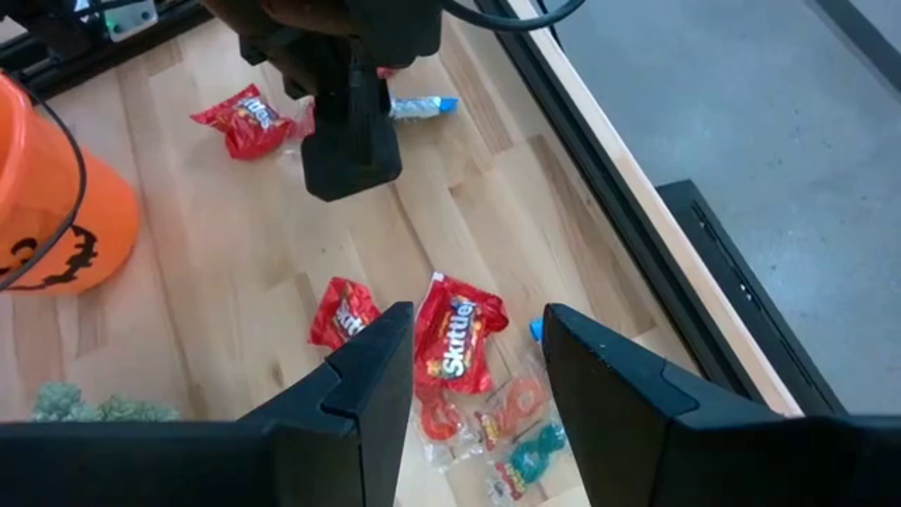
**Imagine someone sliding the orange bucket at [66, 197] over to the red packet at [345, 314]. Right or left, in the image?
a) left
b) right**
b

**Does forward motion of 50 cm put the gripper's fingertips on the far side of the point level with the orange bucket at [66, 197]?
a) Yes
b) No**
a

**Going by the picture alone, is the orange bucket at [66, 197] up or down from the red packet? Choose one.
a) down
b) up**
b

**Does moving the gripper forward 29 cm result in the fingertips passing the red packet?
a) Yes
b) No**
a

